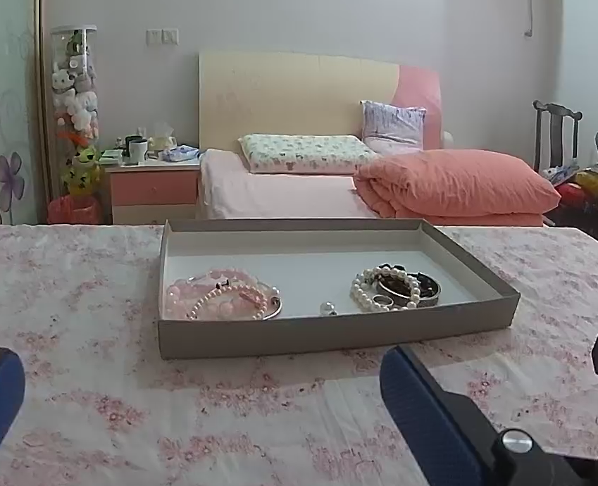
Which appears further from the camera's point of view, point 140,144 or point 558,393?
point 140,144

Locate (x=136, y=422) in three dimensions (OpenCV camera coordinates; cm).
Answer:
(-9.9, 11.6, 24.4)

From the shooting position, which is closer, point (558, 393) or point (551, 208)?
point (558, 393)

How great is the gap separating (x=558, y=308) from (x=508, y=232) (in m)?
0.245

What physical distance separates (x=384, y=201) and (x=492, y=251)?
3.591ft

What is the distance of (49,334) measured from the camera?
309 millimetres

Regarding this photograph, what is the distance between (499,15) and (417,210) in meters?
2.192

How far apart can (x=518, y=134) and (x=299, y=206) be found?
7.402ft

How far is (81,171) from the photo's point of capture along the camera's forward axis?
6.707 feet

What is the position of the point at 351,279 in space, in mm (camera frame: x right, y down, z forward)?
(57, 39, 463)

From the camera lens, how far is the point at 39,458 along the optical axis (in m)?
0.197

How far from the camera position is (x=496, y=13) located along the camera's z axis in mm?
2578

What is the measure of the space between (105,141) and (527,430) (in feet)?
8.020

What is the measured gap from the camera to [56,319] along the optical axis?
332 mm

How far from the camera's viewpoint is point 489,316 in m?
0.377

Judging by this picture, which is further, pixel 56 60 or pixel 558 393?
pixel 56 60

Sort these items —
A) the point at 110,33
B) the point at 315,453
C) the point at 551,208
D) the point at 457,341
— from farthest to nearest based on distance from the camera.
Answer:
the point at 110,33 > the point at 551,208 > the point at 457,341 > the point at 315,453

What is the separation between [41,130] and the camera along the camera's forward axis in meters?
2.063

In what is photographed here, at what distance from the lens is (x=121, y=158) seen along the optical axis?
6.729 ft

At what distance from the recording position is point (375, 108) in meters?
2.405

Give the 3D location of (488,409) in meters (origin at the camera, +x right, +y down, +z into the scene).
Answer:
(0.148, 0.122, 0.288)

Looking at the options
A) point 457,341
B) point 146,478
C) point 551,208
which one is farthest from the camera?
point 551,208

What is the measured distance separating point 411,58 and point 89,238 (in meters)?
2.554
